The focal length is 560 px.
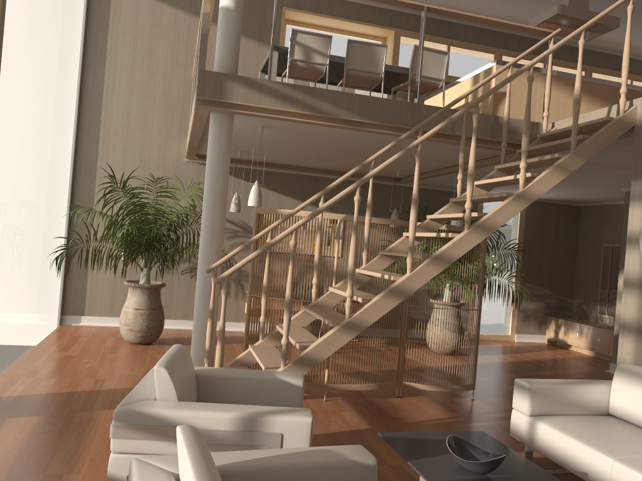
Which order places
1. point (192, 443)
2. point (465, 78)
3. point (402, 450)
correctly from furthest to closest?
point (465, 78)
point (402, 450)
point (192, 443)

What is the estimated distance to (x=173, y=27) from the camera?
7782 millimetres

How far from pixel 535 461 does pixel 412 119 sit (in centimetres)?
293

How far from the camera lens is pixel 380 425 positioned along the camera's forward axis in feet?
14.2

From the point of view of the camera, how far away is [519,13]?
8.45m

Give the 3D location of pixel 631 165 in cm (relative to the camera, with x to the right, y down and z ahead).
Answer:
(310, -75, 556)

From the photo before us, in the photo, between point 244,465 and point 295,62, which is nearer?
point 244,465

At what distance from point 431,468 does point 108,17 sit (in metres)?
7.22

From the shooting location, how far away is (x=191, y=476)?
1.48 m

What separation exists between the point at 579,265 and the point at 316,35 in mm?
6394

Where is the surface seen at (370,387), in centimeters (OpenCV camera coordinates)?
(45, 131, 497)

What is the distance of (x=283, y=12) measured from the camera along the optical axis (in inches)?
321

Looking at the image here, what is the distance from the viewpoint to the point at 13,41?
4.46 meters

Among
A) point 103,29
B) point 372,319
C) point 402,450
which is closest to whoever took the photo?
point 402,450

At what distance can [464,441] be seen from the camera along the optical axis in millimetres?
2924

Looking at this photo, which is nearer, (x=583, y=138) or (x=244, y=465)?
(x=244, y=465)

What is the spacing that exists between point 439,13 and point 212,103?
2.28 m

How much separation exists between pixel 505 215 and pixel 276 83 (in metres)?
2.15

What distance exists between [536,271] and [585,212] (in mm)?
1316

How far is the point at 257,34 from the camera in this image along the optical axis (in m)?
8.09

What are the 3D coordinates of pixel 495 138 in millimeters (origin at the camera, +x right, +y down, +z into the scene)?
(1637, -961, 5212)

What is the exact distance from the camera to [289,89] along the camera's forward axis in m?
4.70

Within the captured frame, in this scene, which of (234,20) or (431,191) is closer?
(234,20)
